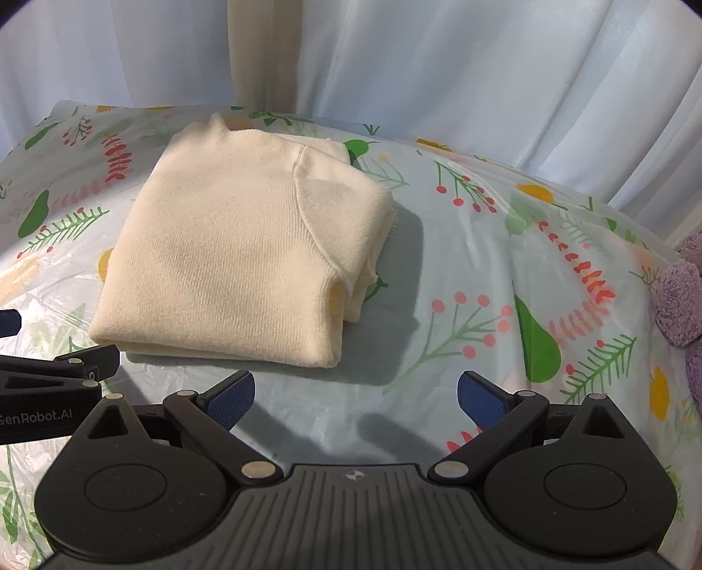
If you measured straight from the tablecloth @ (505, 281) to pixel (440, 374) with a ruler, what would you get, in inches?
4.5 in

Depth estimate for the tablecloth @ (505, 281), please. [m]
0.281 m

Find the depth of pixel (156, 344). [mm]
193 mm

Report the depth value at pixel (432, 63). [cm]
34.0 cm

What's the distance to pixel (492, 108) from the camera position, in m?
0.379 m

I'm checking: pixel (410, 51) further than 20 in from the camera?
no

